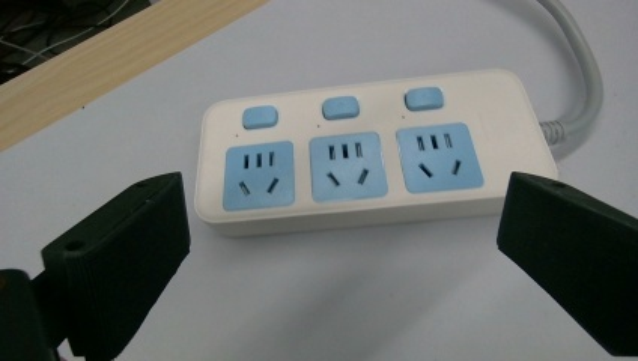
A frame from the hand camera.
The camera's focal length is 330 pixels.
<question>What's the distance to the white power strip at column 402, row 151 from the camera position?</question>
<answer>approximately 15 centimetres</answer>
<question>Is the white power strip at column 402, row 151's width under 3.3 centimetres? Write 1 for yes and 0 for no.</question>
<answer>0</answer>
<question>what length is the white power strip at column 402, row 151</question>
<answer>approximately 16 centimetres</answer>
